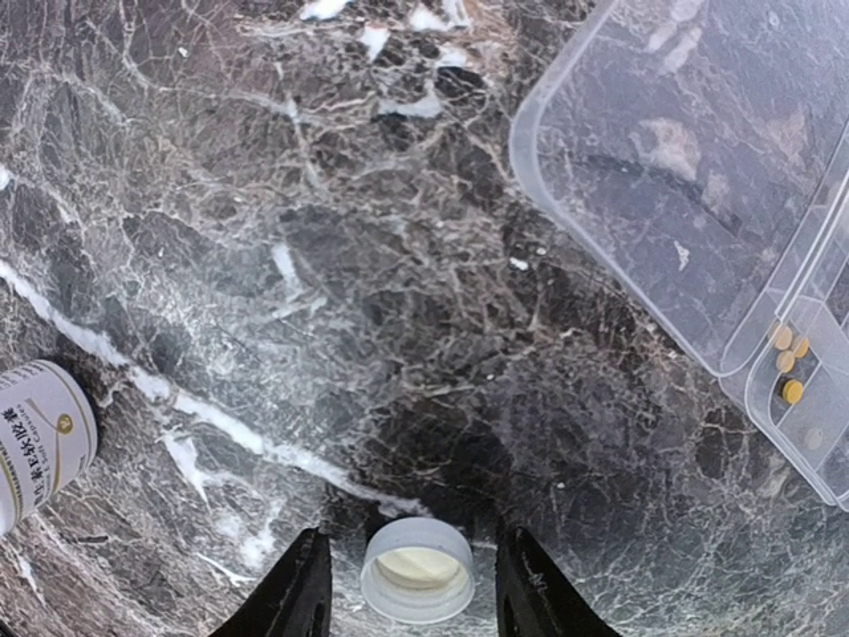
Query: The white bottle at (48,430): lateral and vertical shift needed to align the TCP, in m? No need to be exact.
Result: To line the gripper up with the white bottle at (48,430), it should move 0.08 m left and 0.03 m up.
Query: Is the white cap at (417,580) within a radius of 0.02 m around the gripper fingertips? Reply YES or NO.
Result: YES
